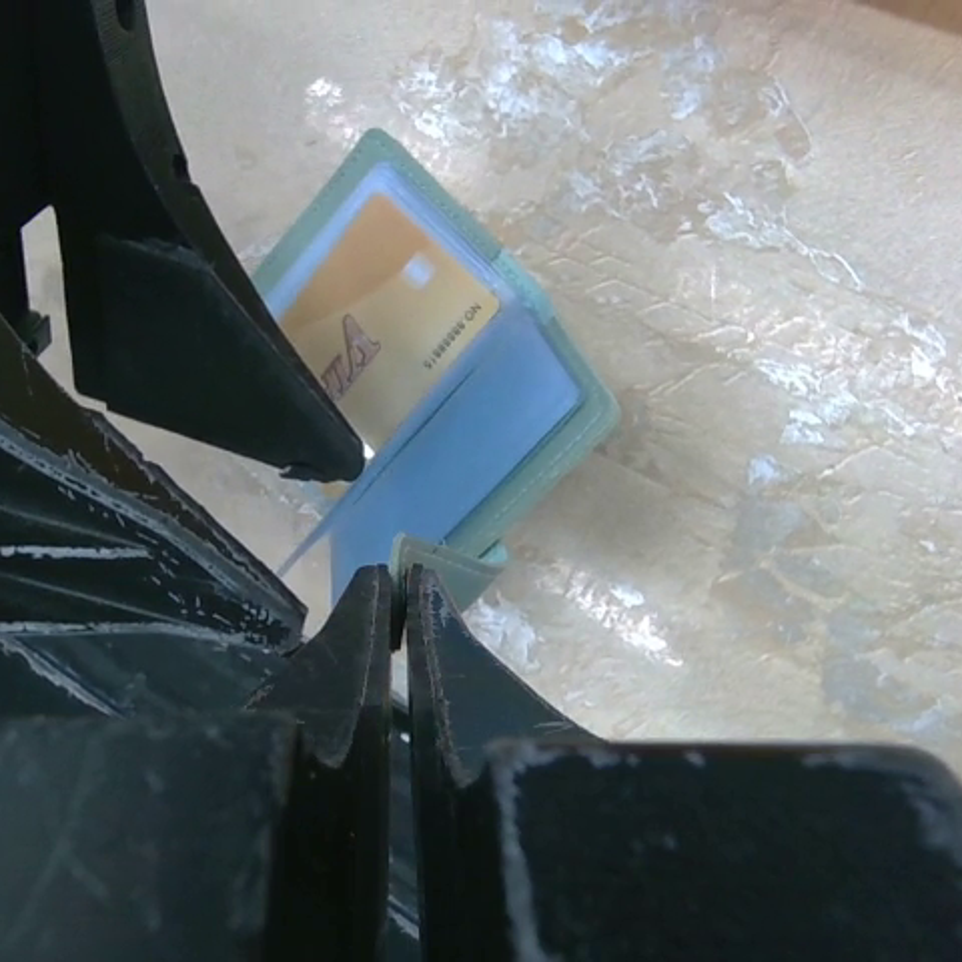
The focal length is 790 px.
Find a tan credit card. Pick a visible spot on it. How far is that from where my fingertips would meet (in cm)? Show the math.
Where the fingertips would meet: pixel (401, 588), depth: about 14.9 cm
Tan credit card: pixel (389, 309), depth: about 24.2 cm
Forward = object depth - fingertip depth = 24.2 - 14.9 = 9.3 cm
Right of the fingertips: about -0.4 cm
Down from the fingertips: about -7.4 cm
Straight-line distance = sqrt(forward^2 + right^2 + down^2) = sqrt(9.3^2 + (-0.4)^2 + (-7.4)^2) = 11.9 cm
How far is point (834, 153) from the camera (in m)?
0.208
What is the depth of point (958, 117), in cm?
19.7
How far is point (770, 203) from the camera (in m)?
0.215
